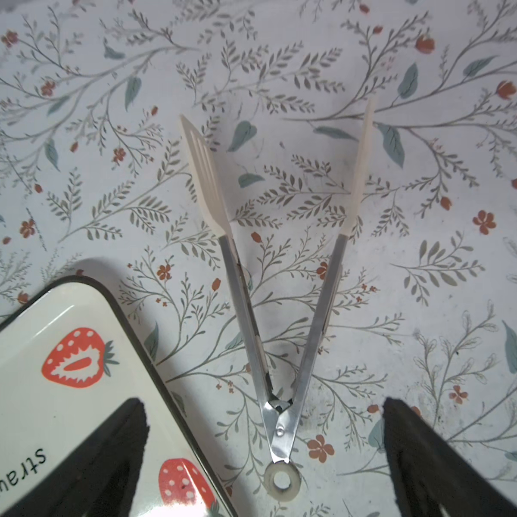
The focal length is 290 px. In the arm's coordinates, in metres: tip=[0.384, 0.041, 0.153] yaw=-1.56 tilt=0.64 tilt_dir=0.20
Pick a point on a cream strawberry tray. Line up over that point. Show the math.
Cream strawberry tray: at (48, 428)
Going straight down, the gripper lands at: (286, 349)
Error right in the picture ≈ -0.201 m
Error up in the picture ≈ -0.063 m
Picture right, in the arm's axes = (cos(yaw), sin(yaw)) = (cos(-1.56), sin(-1.56)) = (0.011, -1.000)
Picture up, in the arm's axes = (-sin(yaw), cos(yaw)) = (1.000, 0.011)
Move = error right × picture right + error up × picture up = -0.201 × (0.011, -1.000) + (-0.063) × (1.000, 0.011) = (-0.065, 0.200) m
New position = tip + move = (0.384, 0.041) + (-0.065, 0.200) = (0.319, 0.241) m
Length of the move = √((-0.065)² + 0.200²) = 0.210 m
Already lined up (within 0.02 m)? 0.210 ≥ 0.02, so no
